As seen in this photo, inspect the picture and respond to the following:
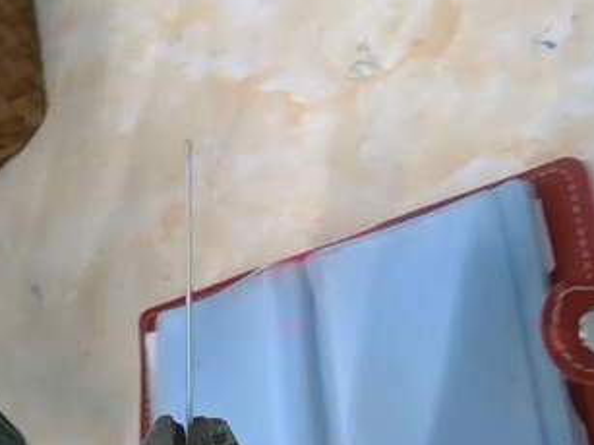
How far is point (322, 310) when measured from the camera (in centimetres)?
24.2

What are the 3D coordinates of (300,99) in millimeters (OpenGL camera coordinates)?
(0, 39, -278)

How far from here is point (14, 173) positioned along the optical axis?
37.6cm

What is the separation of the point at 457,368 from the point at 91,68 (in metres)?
0.219

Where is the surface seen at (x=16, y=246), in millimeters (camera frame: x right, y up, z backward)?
(-125, -11, -362)

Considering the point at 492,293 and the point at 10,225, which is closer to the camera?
the point at 492,293

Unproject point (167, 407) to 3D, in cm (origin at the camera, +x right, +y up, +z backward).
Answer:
(-4.3, -6.1, -26.8)

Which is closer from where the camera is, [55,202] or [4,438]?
[4,438]

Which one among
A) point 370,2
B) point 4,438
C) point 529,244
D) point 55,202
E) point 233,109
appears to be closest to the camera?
point 529,244

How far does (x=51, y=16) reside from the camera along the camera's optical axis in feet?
1.271

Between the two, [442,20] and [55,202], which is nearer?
[442,20]

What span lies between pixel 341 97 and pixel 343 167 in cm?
2.3

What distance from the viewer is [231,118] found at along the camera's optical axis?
0.975 ft

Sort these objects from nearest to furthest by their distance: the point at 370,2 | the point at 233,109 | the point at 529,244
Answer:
1. the point at 529,244
2. the point at 370,2
3. the point at 233,109

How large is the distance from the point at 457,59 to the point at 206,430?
151 mm

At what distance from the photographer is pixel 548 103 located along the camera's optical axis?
22.5 cm

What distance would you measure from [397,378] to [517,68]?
0.289 feet

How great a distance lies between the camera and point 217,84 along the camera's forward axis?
0.305m

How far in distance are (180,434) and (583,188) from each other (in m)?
0.127

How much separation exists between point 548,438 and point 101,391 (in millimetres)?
174

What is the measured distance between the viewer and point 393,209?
246 mm

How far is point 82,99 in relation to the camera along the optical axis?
0.356 metres

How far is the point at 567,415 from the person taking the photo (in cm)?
19.0
